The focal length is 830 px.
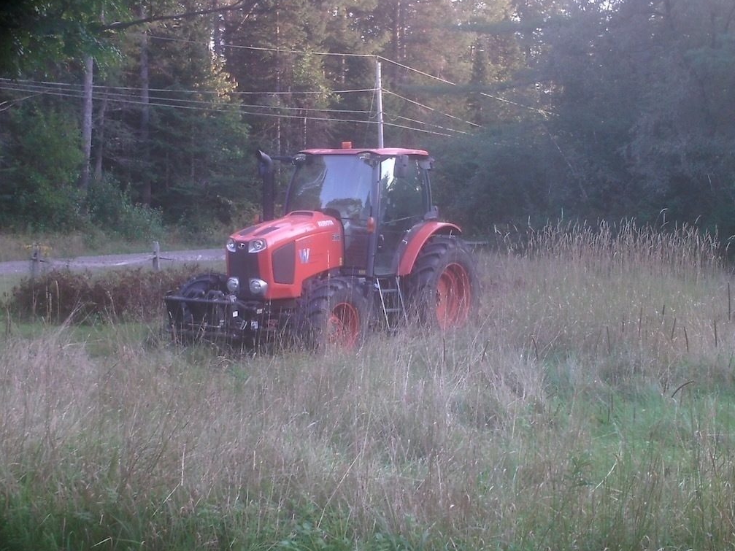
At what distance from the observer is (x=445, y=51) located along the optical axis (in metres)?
35.1

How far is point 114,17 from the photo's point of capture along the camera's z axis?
8135 mm

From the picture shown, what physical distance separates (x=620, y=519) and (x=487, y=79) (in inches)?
1187

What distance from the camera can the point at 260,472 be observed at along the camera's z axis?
507 cm

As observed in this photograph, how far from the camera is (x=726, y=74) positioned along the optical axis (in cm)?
1722

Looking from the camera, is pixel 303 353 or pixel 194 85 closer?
pixel 303 353

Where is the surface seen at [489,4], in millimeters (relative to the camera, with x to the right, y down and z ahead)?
(4976, -11062, 34010)

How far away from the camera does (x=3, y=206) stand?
28925mm

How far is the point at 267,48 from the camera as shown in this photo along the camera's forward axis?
31.9 metres

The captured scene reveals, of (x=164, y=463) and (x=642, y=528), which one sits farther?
(x=164, y=463)

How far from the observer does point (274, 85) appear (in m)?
32.8

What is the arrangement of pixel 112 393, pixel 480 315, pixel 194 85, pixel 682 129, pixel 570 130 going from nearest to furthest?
pixel 112 393 → pixel 480 315 → pixel 682 129 → pixel 570 130 → pixel 194 85

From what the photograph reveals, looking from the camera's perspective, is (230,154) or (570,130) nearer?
(570,130)

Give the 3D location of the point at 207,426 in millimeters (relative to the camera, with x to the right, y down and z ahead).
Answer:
(-1075, 1018, 5615)

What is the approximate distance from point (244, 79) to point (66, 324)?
2830 centimetres

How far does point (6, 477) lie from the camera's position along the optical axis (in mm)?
5192

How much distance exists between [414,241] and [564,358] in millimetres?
2830

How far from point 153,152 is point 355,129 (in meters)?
8.81

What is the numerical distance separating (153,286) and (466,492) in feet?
31.9

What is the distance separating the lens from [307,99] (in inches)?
1273

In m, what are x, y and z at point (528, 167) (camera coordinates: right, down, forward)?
(4.45, -2.98, 22.85)

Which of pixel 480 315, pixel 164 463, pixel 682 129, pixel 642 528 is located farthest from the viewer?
pixel 682 129

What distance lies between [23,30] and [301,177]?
14.8 feet
